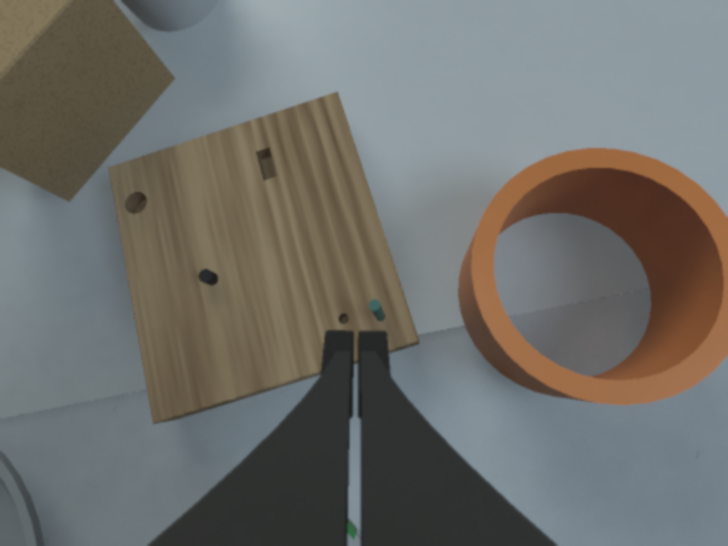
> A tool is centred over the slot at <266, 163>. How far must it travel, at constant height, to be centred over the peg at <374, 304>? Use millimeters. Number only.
89
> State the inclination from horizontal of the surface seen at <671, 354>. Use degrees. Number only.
90
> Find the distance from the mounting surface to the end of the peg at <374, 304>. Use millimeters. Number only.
32
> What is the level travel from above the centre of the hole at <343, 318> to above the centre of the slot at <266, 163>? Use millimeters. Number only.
82
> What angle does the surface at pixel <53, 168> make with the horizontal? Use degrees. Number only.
90
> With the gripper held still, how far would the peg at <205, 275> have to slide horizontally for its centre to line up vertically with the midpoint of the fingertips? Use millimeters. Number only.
78
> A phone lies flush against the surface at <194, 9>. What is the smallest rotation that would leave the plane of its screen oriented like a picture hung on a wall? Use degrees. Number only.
9
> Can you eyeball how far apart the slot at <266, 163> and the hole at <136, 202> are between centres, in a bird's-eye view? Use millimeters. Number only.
65
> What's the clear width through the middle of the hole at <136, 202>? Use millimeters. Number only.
11
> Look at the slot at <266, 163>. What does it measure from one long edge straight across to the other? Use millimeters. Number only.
7
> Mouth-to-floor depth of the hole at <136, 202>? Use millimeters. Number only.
10
